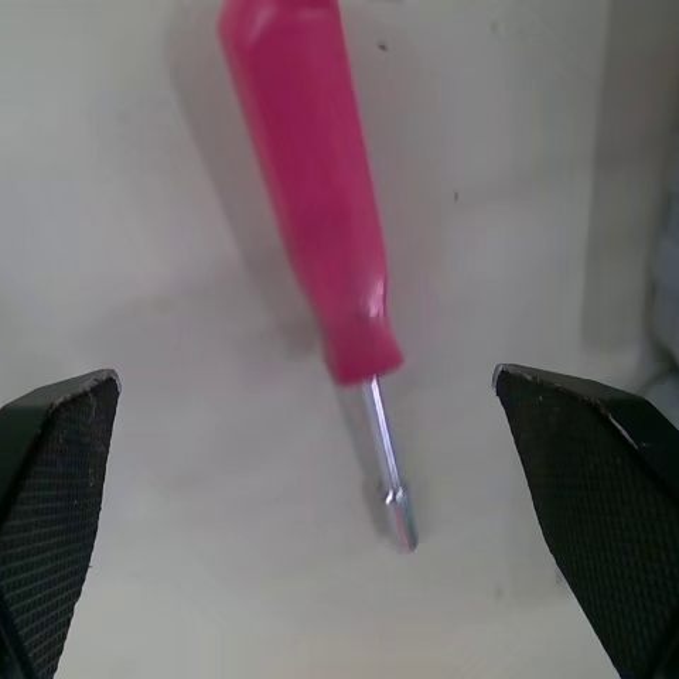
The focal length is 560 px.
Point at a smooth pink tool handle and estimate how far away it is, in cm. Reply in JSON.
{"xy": [286, 53], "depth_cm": 9.3}
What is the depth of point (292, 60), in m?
0.094
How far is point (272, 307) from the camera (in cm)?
13.4
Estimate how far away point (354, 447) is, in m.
0.158
